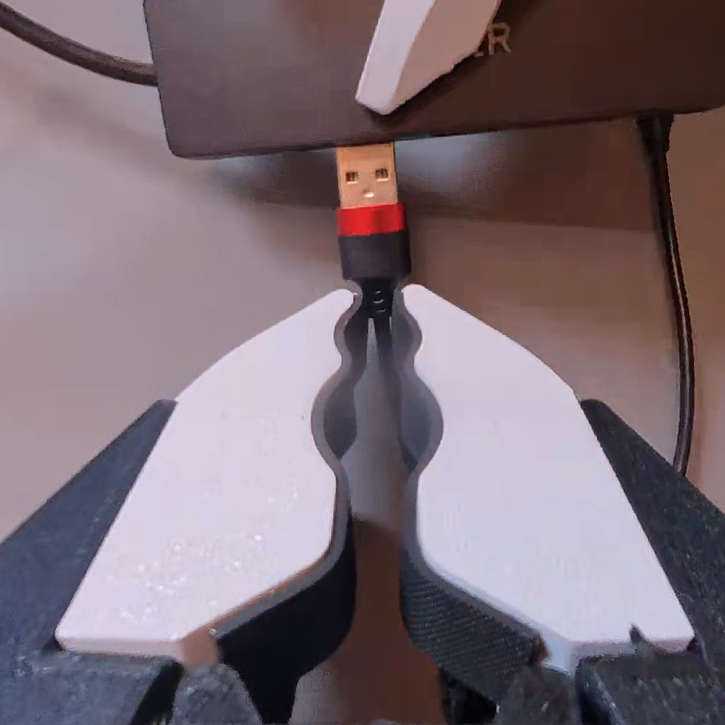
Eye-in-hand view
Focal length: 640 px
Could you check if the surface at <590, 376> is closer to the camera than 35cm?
Yes
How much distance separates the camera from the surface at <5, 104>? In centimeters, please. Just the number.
13.5
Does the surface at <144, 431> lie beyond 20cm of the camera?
No
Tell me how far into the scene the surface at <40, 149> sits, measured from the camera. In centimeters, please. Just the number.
13.7
